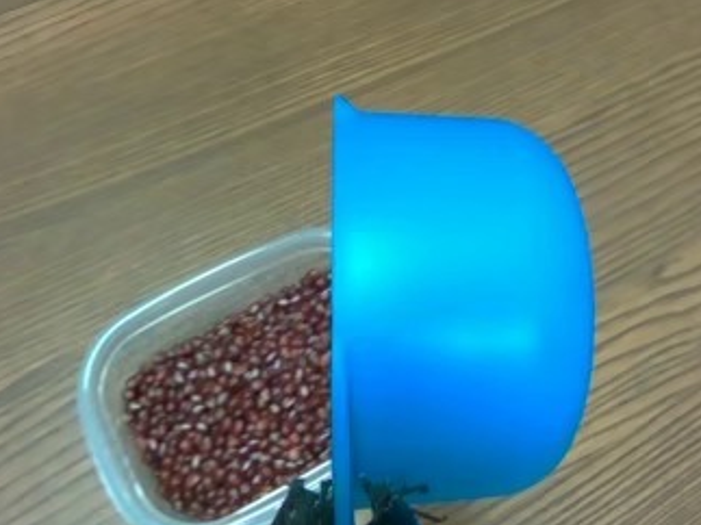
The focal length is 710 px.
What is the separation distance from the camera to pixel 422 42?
1.633 feet

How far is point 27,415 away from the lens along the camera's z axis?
0.38 m

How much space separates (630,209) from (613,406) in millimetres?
132

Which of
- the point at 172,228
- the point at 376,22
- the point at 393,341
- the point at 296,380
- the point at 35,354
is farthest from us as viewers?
the point at 376,22

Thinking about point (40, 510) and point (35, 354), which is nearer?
point (40, 510)

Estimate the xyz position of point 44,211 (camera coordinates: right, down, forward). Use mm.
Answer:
(-185, -31, 431)

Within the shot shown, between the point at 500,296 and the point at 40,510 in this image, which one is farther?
the point at 40,510

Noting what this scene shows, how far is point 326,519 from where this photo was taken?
0.265 feet

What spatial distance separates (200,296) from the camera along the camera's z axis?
1.128 ft

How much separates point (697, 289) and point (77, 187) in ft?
1.27

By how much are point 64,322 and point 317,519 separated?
14.13 inches

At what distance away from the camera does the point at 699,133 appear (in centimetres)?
47.6

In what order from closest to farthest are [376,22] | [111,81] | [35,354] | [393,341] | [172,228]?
[393,341] → [35,354] → [172,228] → [111,81] → [376,22]

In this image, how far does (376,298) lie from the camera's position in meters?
0.09

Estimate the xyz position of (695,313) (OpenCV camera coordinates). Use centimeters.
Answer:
(21.0, 3.1, 42.1)

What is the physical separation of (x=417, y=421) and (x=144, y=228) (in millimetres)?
361

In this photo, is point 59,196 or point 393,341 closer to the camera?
point 393,341

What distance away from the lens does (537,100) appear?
48.2cm

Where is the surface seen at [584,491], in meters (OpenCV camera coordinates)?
(0.127, 0.124, 0.375)

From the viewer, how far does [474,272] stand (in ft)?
0.32

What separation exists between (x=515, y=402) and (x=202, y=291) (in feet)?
0.87

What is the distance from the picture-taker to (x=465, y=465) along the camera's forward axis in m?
0.10

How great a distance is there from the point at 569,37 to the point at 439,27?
0.10 metres
